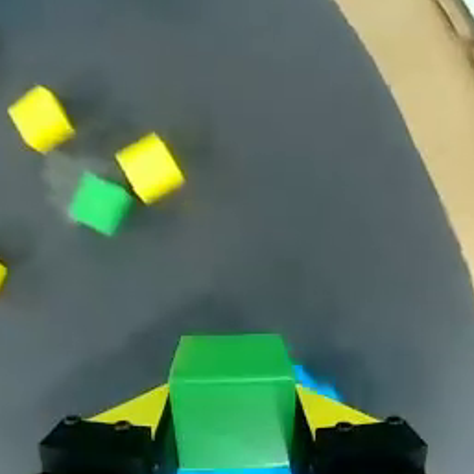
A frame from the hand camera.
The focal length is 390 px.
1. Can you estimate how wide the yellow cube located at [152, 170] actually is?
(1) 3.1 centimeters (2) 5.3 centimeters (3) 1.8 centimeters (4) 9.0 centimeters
1
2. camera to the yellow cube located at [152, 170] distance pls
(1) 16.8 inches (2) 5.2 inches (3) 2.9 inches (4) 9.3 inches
4
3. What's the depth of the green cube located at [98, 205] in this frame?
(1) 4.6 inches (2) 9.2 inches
2
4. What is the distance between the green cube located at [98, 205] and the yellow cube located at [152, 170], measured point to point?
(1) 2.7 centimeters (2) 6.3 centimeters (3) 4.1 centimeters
3
